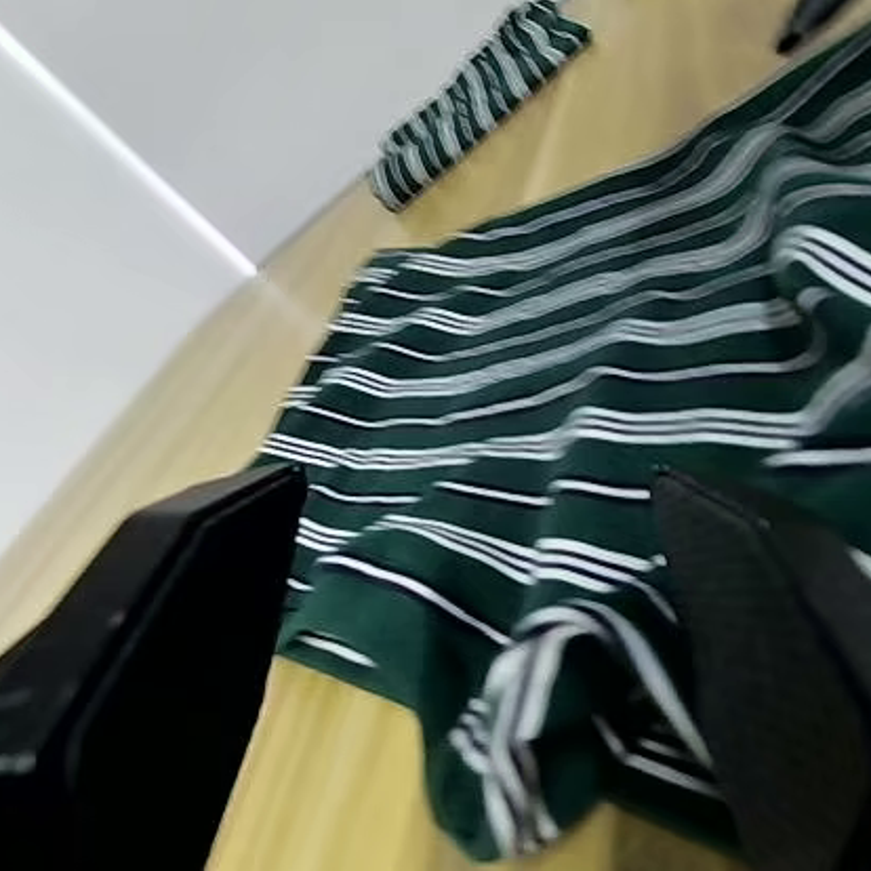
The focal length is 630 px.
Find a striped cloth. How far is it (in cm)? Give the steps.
Location: (533, 41)
Opposite edges: (375, 191), (562, 15)
Size in pixels = √((562 − 375)² + (191 − 15)²) = 257 px
True size ≈ 21.0 cm
Distance = focal length × true size / size in pixels = 630 × 21.0 / 257 = 51.5 cm
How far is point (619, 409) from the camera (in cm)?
17.1
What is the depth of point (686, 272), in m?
0.20
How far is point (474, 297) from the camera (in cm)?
31.1
